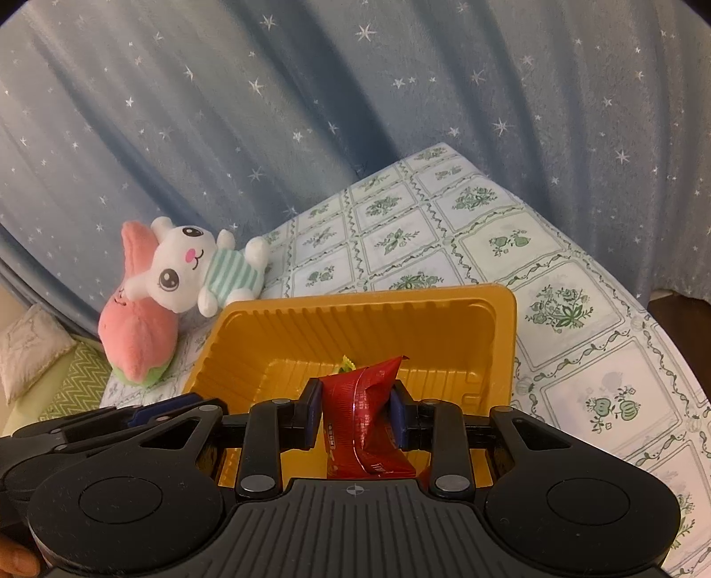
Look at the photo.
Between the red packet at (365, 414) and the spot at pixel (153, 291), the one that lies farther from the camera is the spot at pixel (153, 291).
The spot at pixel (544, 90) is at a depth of 0.405 metres.
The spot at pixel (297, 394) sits 0.298 metres from the camera.
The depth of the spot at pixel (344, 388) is 0.128 metres.
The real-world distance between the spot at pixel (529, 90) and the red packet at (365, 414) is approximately 0.586 metres.
